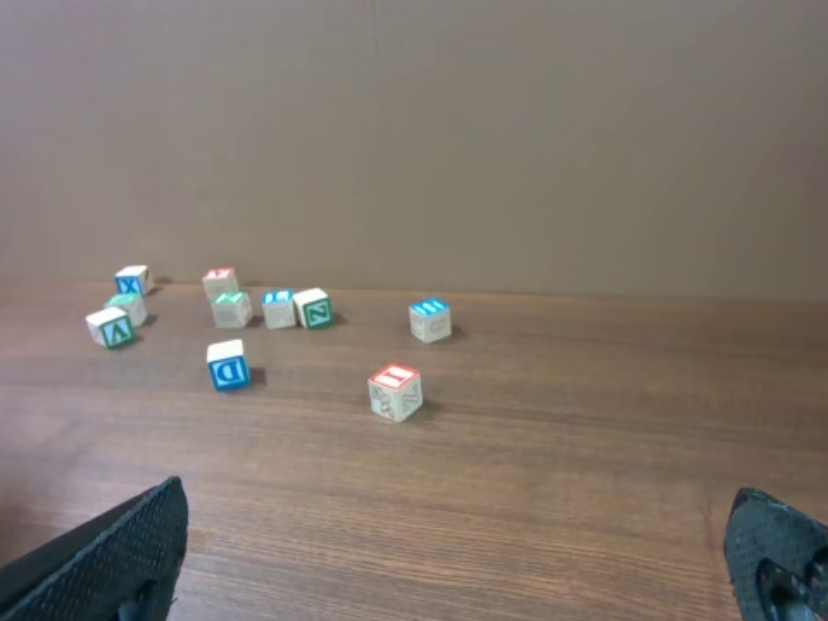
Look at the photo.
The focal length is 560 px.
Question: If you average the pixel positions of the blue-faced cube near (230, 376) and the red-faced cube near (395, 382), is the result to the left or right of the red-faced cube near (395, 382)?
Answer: Left

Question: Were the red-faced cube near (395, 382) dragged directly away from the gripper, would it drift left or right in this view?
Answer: Left

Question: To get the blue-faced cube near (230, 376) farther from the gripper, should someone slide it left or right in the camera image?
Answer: Left

